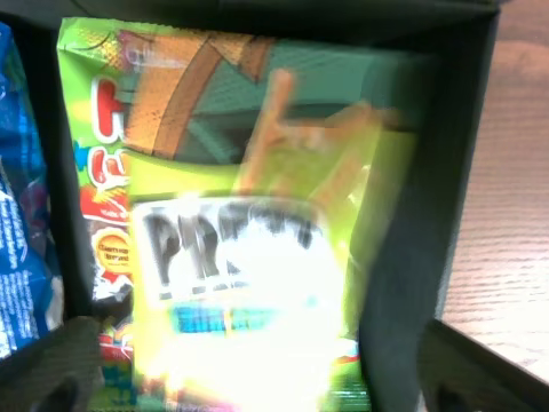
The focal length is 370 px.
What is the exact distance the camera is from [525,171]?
21.6 cm

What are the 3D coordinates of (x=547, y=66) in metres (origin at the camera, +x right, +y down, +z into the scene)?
(0.141, -0.072, 0.199)

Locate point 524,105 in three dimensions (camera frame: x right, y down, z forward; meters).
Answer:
(0.132, -0.053, 0.203)

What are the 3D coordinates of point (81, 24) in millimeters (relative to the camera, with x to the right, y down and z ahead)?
(-65, -61, 121)

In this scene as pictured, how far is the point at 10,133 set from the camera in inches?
4.90

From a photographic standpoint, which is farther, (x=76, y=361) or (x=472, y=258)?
(x=472, y=258)

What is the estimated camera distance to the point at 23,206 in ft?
0.43

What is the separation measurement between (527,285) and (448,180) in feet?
0.52

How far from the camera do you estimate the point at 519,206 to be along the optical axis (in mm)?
222

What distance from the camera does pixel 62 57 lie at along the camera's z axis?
12.3cm

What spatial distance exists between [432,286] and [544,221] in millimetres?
135

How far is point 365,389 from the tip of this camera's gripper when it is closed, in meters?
0.12

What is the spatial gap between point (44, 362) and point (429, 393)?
0.280ft

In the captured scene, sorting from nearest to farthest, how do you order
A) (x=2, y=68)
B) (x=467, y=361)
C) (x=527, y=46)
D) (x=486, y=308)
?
(x=467, y=361) → (x=2, y=68) → (x=527, y=46) → (x=486, y=308)

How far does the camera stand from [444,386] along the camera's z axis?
0.274 ft

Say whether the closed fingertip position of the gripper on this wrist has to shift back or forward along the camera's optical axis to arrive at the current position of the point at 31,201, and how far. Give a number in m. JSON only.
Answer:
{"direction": "forward", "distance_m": 0.041}

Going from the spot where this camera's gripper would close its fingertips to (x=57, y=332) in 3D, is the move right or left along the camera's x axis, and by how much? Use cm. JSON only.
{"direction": "left", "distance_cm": 4.1}

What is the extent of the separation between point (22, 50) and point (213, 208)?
91 millimetres

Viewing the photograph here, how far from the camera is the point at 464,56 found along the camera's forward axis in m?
0.12

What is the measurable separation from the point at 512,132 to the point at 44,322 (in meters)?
0.25

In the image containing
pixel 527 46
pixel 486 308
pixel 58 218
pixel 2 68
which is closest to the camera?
pixel 2 68

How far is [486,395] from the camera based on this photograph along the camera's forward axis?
6.9cm

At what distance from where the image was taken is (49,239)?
0.494ft

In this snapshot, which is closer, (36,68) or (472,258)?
(36,68)

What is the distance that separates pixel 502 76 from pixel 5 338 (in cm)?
25.6

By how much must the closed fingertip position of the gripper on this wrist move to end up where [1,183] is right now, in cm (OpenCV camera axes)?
(-9.0, -4.2, 2.9)

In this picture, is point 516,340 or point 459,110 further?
point 516,340
